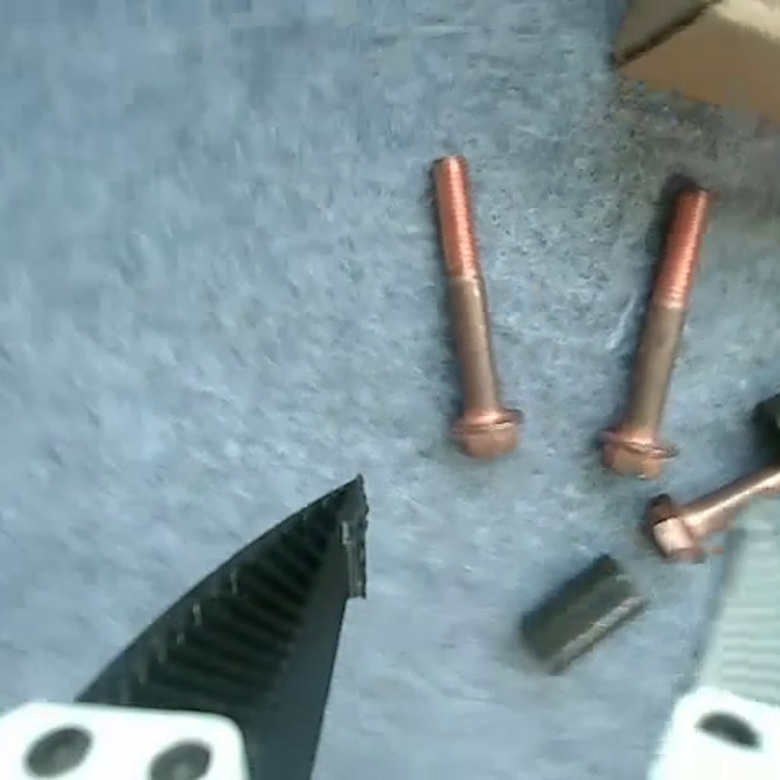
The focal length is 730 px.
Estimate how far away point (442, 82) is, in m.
0.17
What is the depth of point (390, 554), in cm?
20.4
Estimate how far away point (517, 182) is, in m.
0.18
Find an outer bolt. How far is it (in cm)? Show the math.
Position in the image: (468, 311)
Edge pixels: (463, 160), (488, 458)
Apparent size = sqrt((488 - 463)^2 + (458 - 160)^2) = 299 px
Physical size ≈ 7.5 cm
Distance = focal length * physical size / apparent size = 730 * 7.5 / 299 = 18.3 cm
